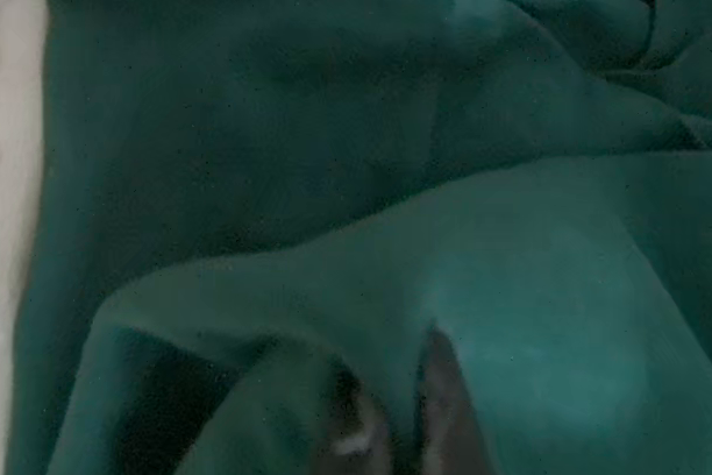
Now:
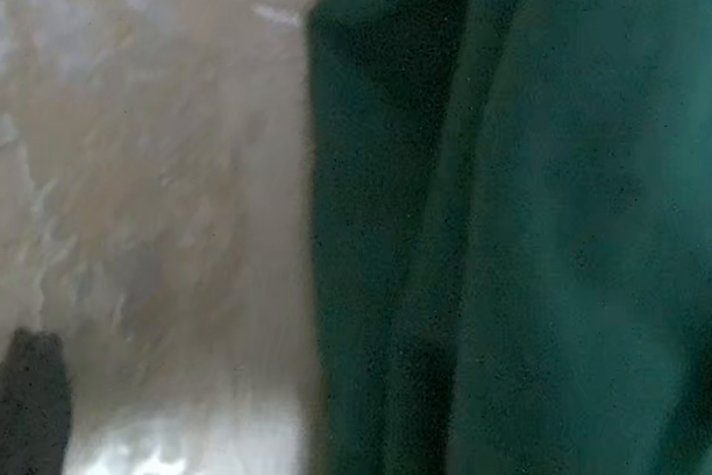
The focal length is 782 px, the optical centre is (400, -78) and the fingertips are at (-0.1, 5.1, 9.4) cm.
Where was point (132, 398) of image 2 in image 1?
out of view
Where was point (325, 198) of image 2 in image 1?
[53, 41]
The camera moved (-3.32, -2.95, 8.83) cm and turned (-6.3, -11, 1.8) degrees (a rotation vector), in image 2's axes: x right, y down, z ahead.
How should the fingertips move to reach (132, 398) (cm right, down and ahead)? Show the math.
In image 1: out of view, so can't triangulate
Depth by eye ≈ 10.1 cm
Right of the camera ≈ -3.5 cm
Down from the camera ≈ 5.8 cm
From the fingertips = (right, down, depth) − fingertips = (-3.5, 5.8, 10.1) − (-0.1, 5.1, 9.4) = (-3.4, 0.7, 0.7) cm
Between the fingers? maybe
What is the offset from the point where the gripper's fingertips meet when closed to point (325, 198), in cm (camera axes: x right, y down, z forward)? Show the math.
In image 1: (53, 41)
Lens distortion: small
Without the rotation = (53, 41) rotated by (6.3, 11, -1.8) degrees = (225, -43)
Disparity in y = -43 − 198 = -241 px
Pixels from centre = -43 − (-78) = 35 px
Depth = (focal length × move down − pixels from centre × move ahead) ÷ disparity = (782 × (-2.95) − 35 × 8.83) ÷ (-241) = (-2306.9 − 309.05) ÷ (-241) = -2615.95 ÷ (-241) = 10.9 cm
Right of the camera ≈ -1.0 cm
Down from the camera ≈ 3.6 cm
From the fingertips = (right, down, depth) − fingertips = (-1.0, 3.6, 10.9) − (-0.1, 5.1, 9.4) = (-0.9, -1.5, 1.5) cm
Between the fingers? no
